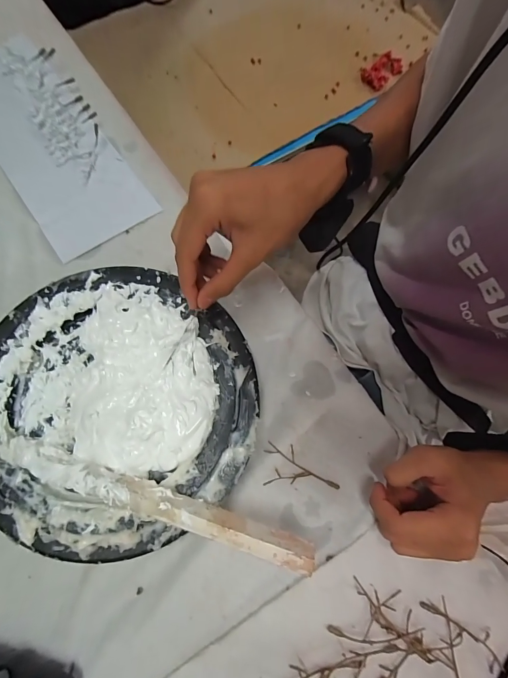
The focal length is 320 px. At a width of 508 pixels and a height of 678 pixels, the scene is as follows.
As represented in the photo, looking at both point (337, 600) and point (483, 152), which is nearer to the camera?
point (483, 152)

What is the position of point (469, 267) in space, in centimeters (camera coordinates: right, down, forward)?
(16.9, -5.4, 27.2)

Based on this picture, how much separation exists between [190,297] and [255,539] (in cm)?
20.3

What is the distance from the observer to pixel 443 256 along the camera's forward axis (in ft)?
0.976

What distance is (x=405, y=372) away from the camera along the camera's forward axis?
0.413 metres

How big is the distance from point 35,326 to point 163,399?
15.3cm

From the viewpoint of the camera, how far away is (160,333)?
312 mm

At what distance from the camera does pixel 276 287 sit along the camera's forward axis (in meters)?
0.389

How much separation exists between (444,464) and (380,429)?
2.74 inches

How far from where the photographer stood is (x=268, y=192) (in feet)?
0.802

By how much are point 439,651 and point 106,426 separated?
35.4cm

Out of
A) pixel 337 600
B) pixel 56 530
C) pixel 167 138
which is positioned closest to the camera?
pixel 56 530

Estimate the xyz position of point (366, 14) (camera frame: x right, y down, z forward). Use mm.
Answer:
(290, -853, 961)

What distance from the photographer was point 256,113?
2.659 ft

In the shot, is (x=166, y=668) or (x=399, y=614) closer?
(x=166, y=668)

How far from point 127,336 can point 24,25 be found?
652 millimetres

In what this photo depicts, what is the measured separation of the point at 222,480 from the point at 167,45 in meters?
1.051

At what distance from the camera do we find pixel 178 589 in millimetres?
265

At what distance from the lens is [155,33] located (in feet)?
2.803

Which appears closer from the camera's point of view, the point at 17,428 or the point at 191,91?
the point at 17,428

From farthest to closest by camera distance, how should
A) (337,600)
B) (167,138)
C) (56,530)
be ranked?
1. (167,138)
2. (337,600)
3. (56,530)

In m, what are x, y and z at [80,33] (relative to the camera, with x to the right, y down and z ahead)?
(-0.430, -0.738, 0.821)

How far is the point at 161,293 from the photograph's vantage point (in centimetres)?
32.7
